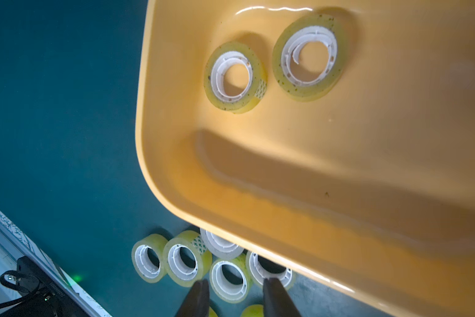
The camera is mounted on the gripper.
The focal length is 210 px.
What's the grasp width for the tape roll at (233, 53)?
4.9 centimeters
